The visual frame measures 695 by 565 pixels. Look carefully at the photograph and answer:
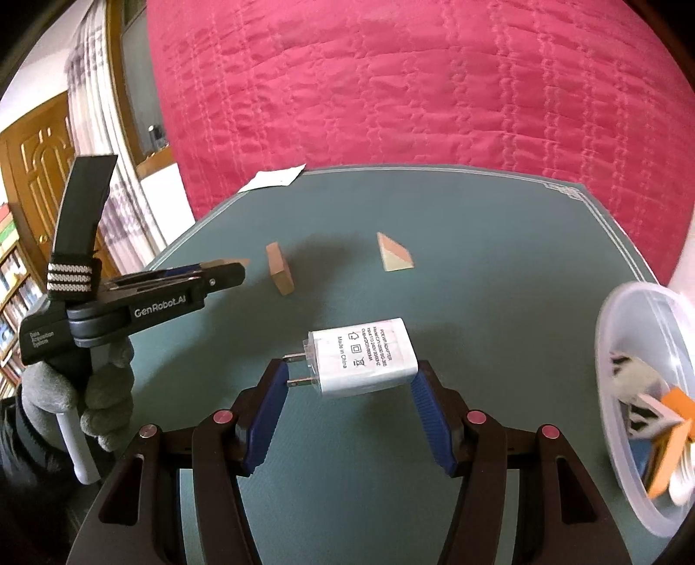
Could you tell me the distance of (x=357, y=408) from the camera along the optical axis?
0.518 feet

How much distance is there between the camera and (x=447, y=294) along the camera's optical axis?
216 millimetres

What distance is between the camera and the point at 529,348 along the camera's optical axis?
16.1 centimetres

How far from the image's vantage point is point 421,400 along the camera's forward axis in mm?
99

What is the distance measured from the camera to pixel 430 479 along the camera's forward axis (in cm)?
11.5

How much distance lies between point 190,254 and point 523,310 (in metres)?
0.445

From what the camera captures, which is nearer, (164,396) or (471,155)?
(164,396)

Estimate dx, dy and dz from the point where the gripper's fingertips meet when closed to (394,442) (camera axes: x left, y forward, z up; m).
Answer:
(-0.026, 0.008, -0.048)

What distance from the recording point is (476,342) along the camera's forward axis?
0.579ft

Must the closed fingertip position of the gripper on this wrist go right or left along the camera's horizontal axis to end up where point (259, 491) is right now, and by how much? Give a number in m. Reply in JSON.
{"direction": "left", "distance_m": 0.053}

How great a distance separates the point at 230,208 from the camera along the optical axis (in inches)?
19.33

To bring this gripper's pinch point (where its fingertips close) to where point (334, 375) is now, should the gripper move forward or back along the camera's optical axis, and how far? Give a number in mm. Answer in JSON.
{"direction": "back", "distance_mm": 24}

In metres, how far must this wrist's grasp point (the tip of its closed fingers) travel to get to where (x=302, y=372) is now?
0.067

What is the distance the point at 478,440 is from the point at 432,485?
79 mm

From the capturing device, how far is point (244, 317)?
0.786 feet

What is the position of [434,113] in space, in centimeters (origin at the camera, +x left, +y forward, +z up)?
(-17.9, 44.3, 37.6)

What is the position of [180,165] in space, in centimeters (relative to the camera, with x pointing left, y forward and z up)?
(60.9, 75.3, 47.0)

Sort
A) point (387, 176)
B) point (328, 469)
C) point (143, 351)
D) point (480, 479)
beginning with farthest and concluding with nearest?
1. point (387, 176)
2. point (143, 351)
3. point (328, 469)
4. point (480, 479)

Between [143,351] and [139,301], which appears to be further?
[143,351]

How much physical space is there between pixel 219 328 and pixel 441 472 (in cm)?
21.8

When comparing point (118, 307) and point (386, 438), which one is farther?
point (386, 438)

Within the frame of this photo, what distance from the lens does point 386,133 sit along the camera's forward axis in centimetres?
50.5

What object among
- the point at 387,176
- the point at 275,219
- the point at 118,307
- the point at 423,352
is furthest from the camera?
the point at 387,176

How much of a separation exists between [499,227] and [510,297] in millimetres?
126

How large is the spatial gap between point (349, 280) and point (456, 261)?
0.106m

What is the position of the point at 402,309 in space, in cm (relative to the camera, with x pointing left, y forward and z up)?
(-4.4, 21.3, -1.2)

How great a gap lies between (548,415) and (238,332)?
0.251 meters
